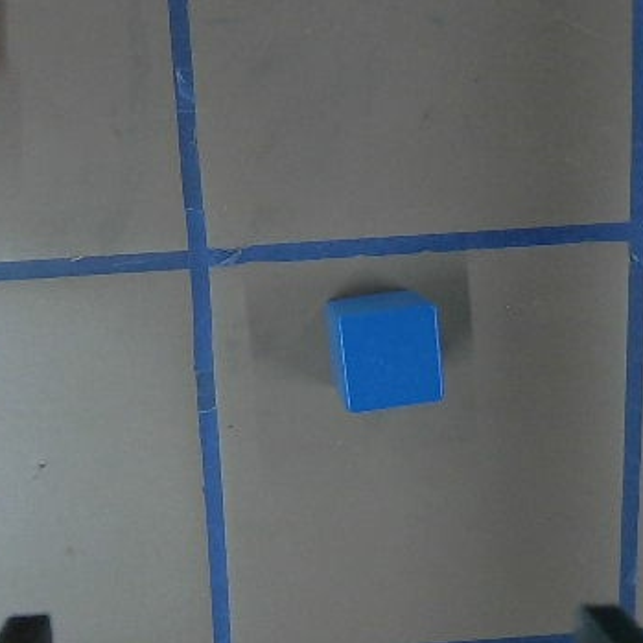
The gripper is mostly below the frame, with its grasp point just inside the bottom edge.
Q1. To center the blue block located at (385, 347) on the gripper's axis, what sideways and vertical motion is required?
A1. 55 millimeters to the right; 17 millimeters up

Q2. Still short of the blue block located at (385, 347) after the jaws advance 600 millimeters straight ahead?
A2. no

